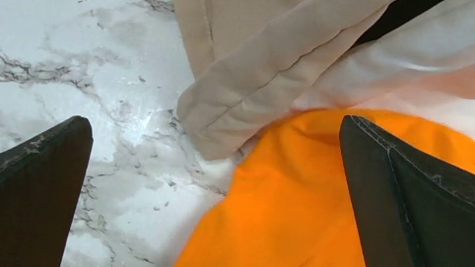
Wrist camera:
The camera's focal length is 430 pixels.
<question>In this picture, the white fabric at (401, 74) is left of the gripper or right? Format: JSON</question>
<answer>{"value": "right"}</answer>
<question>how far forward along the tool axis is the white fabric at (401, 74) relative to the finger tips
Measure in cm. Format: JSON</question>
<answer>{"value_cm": 4.5}</answer>
